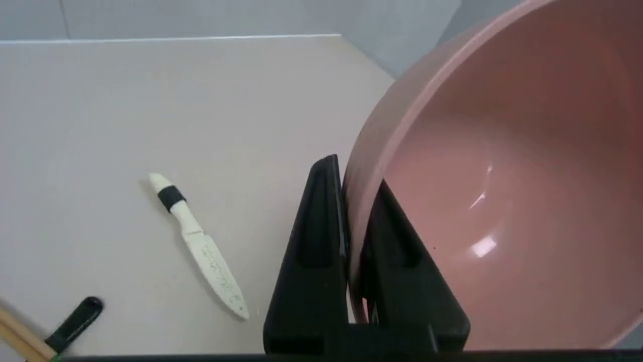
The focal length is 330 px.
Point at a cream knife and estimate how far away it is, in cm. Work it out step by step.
Position in the image: (198, 246)
Edge pixels: (159, 174), (243, 319)
Size in pixels = √((243 - 159)² + (319 - 174)²) = 168 px
Actual size ≈ 17.6 cm
Depth = focal length × actual size / size in pixels = 330 × 17.6 / 168 = 34.6 cm
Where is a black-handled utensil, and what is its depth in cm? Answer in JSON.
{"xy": [75, 322], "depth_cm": 25.2}
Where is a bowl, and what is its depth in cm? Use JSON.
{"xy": [502, 181], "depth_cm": 16.2}
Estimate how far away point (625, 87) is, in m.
0.132
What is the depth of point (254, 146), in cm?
45.7
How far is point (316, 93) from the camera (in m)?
0.602
